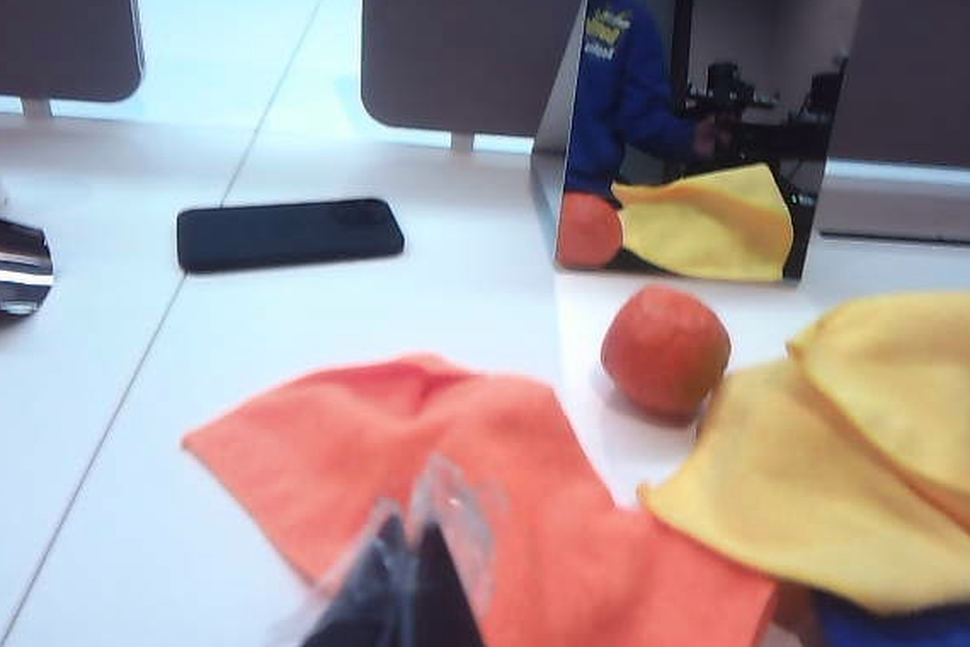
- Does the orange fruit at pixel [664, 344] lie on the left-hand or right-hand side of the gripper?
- For the orange fruit at pixel [664, 344], it's right.
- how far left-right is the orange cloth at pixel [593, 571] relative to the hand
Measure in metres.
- Around 0.054 metres right.
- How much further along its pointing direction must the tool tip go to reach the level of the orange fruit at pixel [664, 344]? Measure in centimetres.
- Estimated 28.1 centimetres.
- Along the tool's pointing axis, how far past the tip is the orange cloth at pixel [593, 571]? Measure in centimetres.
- 15.9 centimetres along the approach axis.
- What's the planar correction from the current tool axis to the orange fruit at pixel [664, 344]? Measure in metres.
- Move 0.106 metres right and 0.177 metres down.
